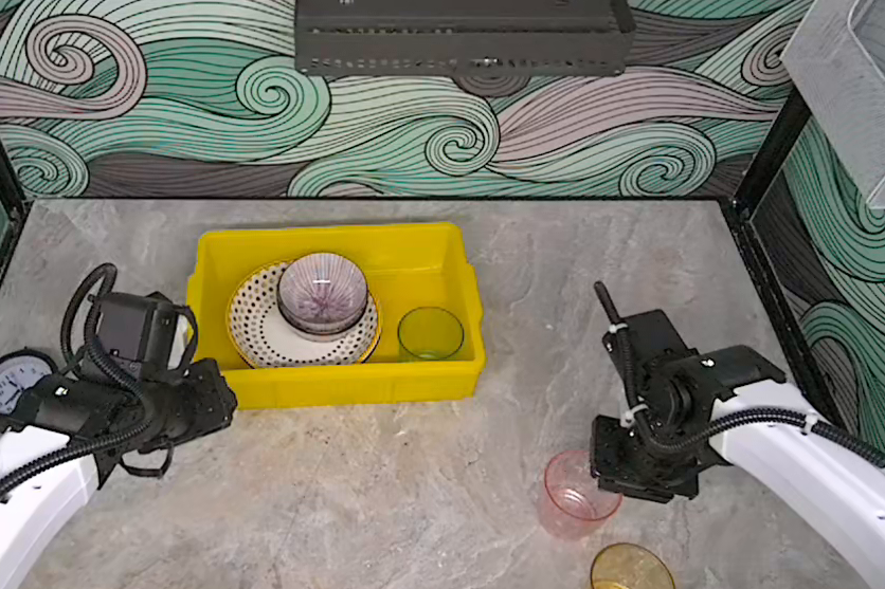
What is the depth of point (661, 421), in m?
0.636
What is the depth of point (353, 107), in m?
1.137
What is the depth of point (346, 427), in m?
0.979
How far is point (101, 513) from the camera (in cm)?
91.0
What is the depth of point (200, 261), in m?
1.039
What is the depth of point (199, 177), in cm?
122.6
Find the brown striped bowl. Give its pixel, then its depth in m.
(319, 293), 1.025 m
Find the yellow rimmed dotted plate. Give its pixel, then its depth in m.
(258, 332), 1.027 m
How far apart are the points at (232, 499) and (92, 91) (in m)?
0.616
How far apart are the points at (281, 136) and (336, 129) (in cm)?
8.5
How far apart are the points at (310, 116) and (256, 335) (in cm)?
35.2
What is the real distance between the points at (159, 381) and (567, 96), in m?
0.755
